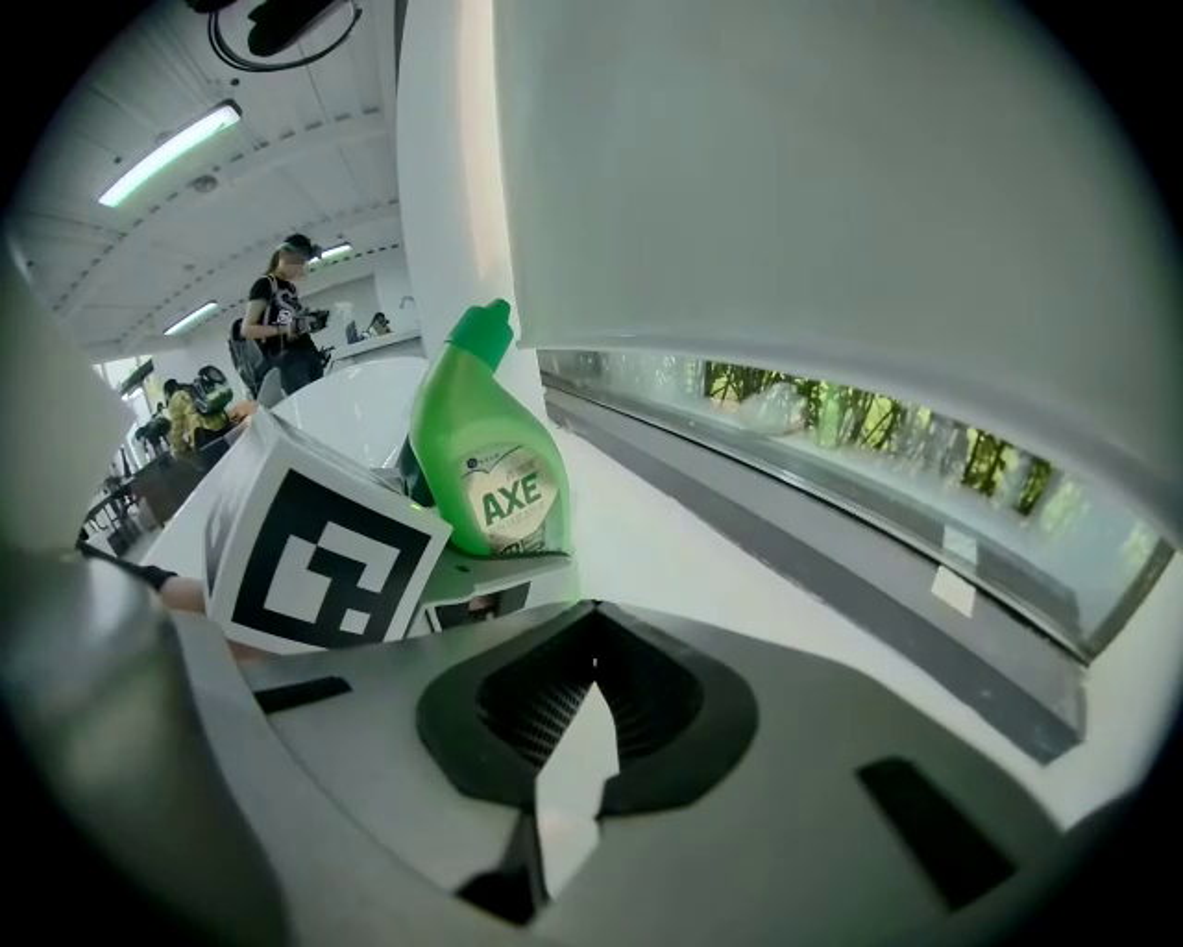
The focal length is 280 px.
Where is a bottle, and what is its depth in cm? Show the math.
Location: (490, 461)
Opposite edges: (422, 463), (541, 422)
Apparent size = √((541 − 422)² + (463 − 422)²) = 126 px
Physical size ≈ 7.2 cm
Depth = focal length × physical size ÷ apparent size = 280 × 7.2 ÷ 126 = 16.0 cm
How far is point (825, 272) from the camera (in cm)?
7.2
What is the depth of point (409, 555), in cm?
8.2
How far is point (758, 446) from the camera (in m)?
0.341
